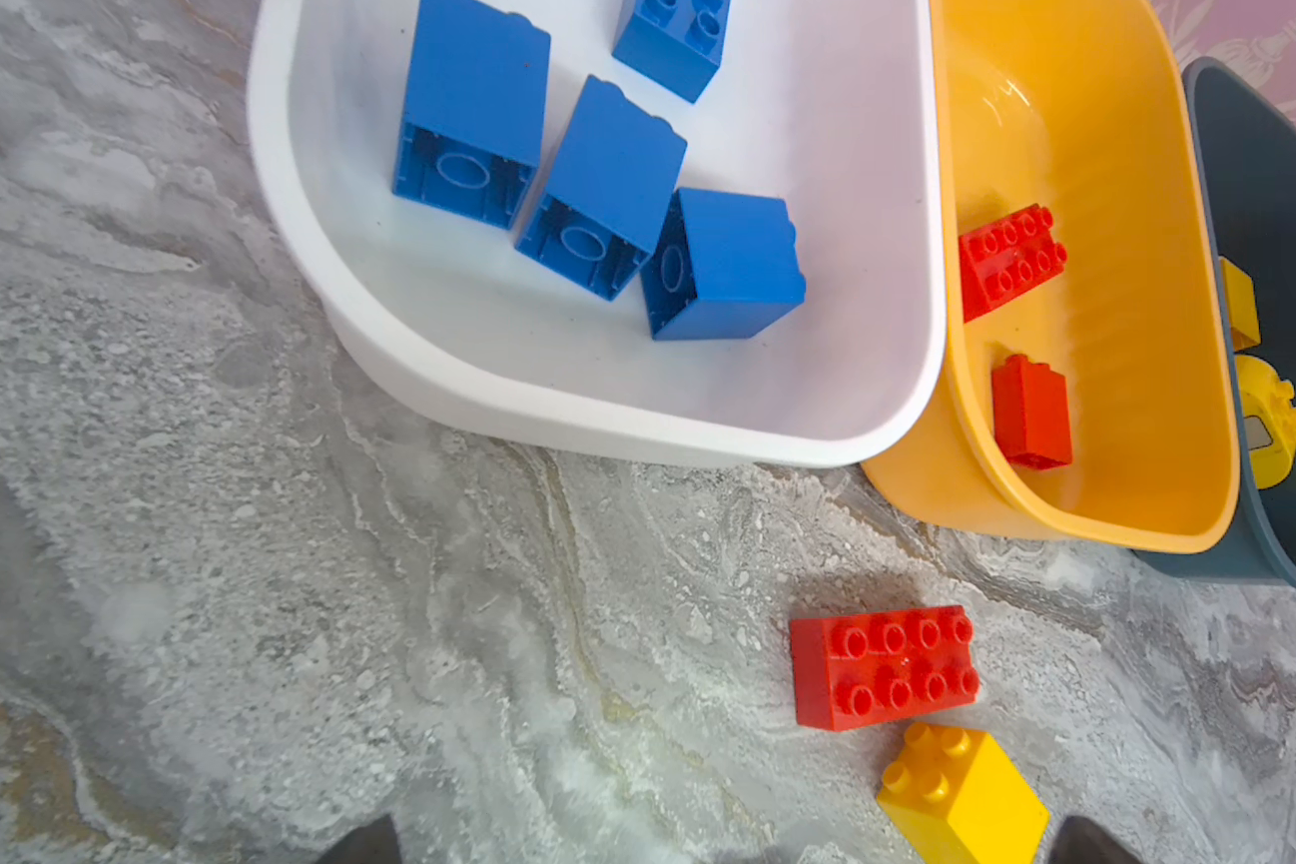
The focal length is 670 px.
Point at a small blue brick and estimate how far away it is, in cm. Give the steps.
Position in the image: (622, 151)
Edge pixels: (552, 167), (664, 215)
Size in the image = sqrt((664 - 552)^2 + (215 - 167)^2) = 122 px
Actual size: about 3.1 cm
Distance = focal length * actual size / size in the image = 670 * 3.1 / 122 = 17.0 cm
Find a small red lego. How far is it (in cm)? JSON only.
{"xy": [1027, 389], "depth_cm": 28.4}
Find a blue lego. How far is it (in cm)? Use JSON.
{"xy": [475, 76], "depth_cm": 16.5}
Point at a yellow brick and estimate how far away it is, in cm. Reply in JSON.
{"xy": [962, 804], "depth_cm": 20.7}
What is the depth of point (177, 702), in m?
0.14
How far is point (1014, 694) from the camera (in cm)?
27.3
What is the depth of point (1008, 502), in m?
0.20
